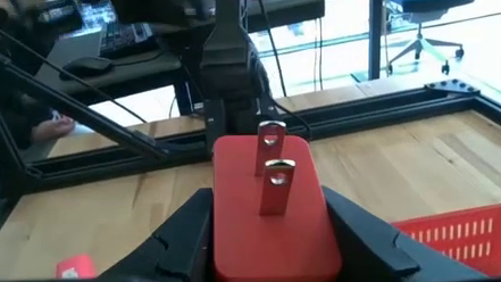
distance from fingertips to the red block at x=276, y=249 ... 1.2 inches
